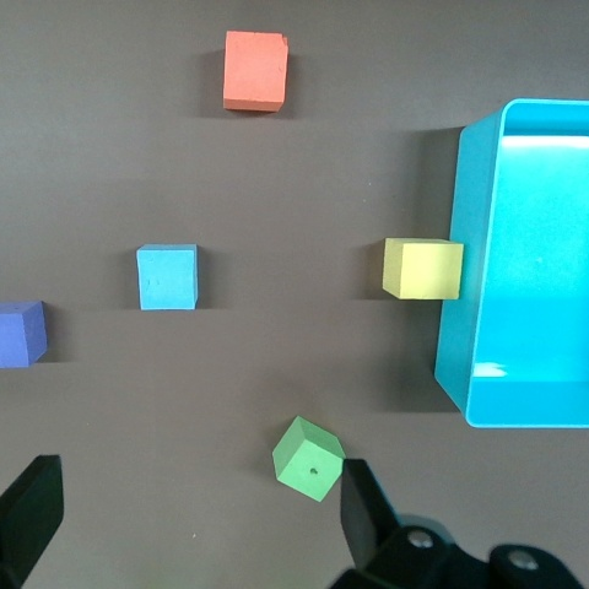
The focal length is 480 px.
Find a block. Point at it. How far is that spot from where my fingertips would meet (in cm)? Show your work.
Where the fingertips would meet: at (206, 469), depth ~ 16.4 cm
Block: at (257, 55), depth ~ 44.8 cm
Ahead = object depth - fingertip depth = 44.8 - 16.4 = 28.4 cm
Right of the fingertips ~ 2.9 cm
Down from the fingertips ~ -28.8 cm
Total distance = sqrt(ahead**2 + right**2 + down**2) = sqrt(28.4**2 + 2.9**2 + (-28.8)**2) = 40.6 cm
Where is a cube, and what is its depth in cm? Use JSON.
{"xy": [6, 331], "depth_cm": 50.1}
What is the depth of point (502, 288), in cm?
56.6
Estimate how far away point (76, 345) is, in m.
0.567
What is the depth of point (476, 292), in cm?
47.4
